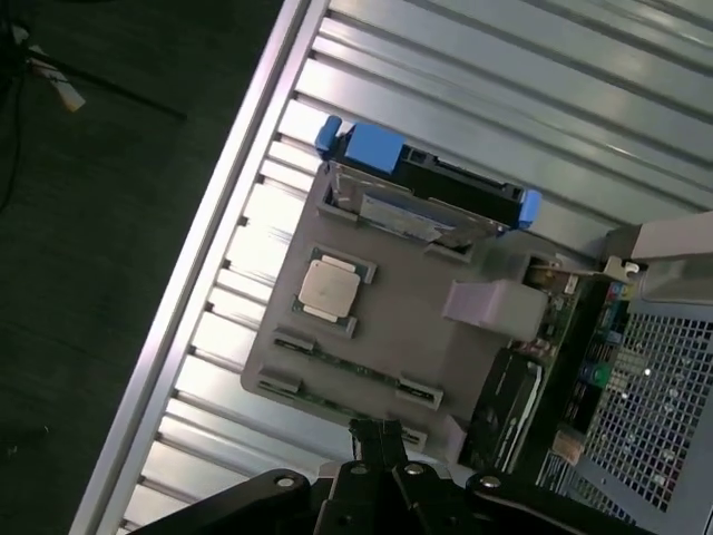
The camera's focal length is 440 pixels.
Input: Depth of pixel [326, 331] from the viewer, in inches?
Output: 14.6 inches
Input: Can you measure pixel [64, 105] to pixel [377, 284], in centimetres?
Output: 132.4 centimetres
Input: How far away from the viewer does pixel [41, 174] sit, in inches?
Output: 48.8 inches
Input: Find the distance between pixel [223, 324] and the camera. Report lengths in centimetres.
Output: 37.9 centimetres
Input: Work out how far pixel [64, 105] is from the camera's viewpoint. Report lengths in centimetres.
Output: 125.0 centimetres
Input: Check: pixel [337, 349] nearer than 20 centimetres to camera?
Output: no
